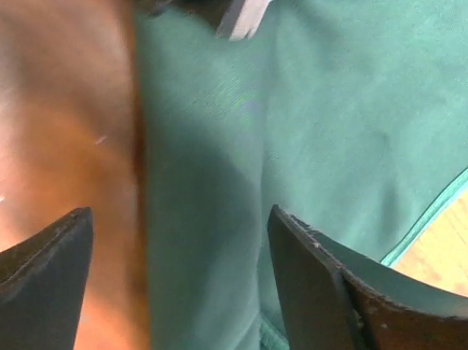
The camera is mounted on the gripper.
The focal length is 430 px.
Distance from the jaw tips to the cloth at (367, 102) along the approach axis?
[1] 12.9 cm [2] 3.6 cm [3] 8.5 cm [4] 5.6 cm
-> [4]
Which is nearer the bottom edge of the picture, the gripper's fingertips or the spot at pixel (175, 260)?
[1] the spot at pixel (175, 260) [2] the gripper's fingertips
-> [1]
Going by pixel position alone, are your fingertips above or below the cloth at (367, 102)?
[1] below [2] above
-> [1]
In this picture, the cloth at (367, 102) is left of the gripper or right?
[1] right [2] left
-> [1]
